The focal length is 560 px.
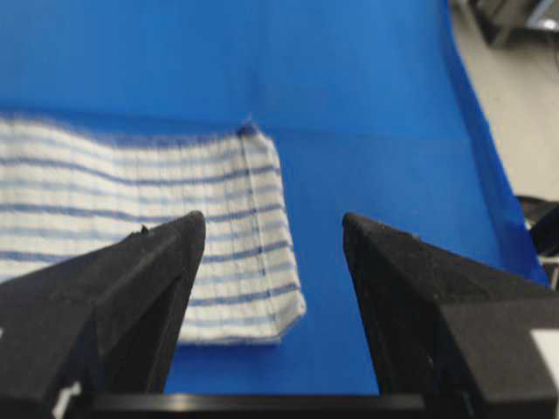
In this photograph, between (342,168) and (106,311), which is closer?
(106,311)

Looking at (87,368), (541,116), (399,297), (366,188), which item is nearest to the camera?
(87,368)

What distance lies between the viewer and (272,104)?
39.8 centimetres

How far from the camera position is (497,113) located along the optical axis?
152.4 centimetres

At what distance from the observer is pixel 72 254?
0.306 m

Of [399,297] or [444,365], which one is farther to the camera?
[399,297]

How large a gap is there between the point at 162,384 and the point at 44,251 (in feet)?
0.637

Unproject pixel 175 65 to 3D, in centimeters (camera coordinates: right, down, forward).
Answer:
(-6.7, -10.1, 39.6)

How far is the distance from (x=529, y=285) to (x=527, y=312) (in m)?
0.012

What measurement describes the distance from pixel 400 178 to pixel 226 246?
0.138 m

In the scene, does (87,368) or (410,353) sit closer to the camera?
(87,368)

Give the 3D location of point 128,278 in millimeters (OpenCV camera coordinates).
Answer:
(-27, 14, 107)

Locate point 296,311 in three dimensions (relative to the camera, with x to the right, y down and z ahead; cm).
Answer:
(1.4, 5.7, 30.4)

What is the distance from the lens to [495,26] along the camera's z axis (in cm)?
164.3

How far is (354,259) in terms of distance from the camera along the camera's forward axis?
0.518ft

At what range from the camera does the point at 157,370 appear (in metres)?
0.129

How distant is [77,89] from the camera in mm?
365

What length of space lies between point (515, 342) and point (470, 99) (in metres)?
0.380

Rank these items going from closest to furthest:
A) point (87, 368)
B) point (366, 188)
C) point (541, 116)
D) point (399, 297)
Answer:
point (87, 368), point (399, 297), point (366, 188), point (541, 116)

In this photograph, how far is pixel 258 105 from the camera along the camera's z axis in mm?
395

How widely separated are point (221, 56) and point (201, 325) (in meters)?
0.207

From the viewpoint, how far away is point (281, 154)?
0.378 metres

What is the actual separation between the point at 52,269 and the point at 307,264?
23.9cm
